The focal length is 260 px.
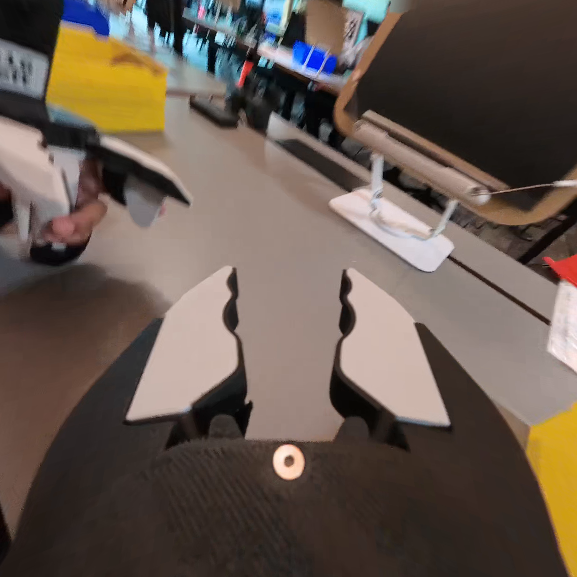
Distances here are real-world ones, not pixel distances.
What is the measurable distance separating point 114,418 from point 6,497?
16.8 centimetres

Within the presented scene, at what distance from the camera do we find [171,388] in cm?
6.9

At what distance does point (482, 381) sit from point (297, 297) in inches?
9.18

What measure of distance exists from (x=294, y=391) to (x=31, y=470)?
0.576 feet

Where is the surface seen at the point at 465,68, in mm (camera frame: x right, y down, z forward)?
(219, -271, 311)

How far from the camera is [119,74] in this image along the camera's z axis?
0.398 metres

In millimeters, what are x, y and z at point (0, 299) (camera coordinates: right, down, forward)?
(-240, 9, 217)

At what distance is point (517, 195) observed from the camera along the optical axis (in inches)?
11.54

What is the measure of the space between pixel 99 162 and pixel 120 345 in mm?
153

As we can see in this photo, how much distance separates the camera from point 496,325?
0.372 metres

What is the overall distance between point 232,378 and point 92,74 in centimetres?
53.6

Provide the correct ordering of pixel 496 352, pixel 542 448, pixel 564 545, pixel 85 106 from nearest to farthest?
1. pixel 564 545
2. pixel 542 448
3. pixel 496 352
4. pixel 85 106

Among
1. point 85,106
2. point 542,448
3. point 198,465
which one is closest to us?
point 198,465

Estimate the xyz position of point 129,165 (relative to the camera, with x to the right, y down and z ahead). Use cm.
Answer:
(-12.2, -9.4, 19.7)

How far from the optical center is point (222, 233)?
13.79 inches

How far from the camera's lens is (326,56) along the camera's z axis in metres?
1.706

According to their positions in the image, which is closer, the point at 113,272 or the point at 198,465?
the point at 198,465

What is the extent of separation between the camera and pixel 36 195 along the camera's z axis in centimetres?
12.7

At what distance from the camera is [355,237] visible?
1.428 ft

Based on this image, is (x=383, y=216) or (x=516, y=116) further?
(x=383, y=216)

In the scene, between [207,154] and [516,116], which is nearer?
[516,116]

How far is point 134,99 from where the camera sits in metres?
0.433

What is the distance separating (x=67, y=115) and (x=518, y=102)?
0.450 meters
